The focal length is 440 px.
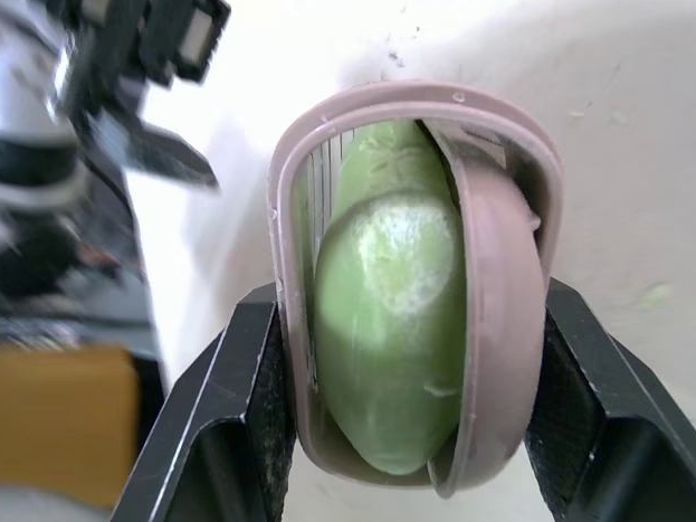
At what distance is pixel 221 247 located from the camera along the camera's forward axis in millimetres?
298

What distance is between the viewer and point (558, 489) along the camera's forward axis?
66 mm

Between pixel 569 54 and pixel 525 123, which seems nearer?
pixel 525 123

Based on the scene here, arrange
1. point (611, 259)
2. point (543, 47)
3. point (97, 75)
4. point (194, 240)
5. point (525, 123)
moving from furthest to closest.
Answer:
point (194, 240)
point (97, 75)
point (543, 47)
point (611, 259)
point (525, 123)

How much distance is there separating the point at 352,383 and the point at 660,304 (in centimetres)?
6.6

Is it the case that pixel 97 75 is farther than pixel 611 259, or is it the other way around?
pixel 97 75

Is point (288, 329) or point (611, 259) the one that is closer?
point (288, 329)

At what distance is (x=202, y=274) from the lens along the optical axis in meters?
0.322

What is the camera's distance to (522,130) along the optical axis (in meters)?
0.062

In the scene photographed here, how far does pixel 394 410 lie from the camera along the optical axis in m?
0.062

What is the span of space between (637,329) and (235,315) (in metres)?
0.079

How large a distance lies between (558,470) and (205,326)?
26.7 centimetres

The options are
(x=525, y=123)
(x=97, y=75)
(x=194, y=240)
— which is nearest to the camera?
(x=525, y=123)

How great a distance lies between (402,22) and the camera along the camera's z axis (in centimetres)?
17.8

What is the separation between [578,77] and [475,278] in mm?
86

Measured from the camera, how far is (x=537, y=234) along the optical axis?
7.2 centimetres

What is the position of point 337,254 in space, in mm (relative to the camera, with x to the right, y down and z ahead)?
(-1, -1, 64)

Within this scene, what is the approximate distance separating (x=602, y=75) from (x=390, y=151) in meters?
0.073

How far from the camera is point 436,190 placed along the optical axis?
6.2 centimetres

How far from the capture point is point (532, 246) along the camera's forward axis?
0.060 meters

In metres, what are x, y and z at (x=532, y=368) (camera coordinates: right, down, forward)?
(0.025, 0.015, 0.059)

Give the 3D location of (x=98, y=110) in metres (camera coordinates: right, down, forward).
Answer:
(-0.092, -0.055, 0.161)

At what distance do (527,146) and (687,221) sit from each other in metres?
0.048
